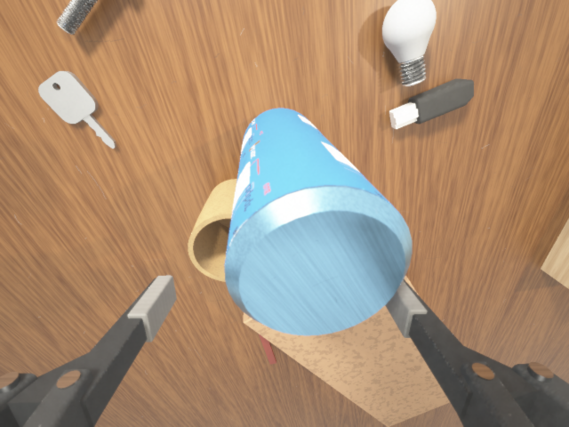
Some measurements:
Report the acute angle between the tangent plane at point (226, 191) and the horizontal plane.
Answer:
86 deg.
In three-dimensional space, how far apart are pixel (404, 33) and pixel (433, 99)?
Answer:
0.049 m.
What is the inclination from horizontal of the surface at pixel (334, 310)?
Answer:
0 deg.
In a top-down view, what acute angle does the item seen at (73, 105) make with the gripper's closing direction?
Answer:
61 deg.
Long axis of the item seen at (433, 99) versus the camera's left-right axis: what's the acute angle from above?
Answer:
21 deg.
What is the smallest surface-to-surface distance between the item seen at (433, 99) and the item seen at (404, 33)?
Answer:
0.011 m.
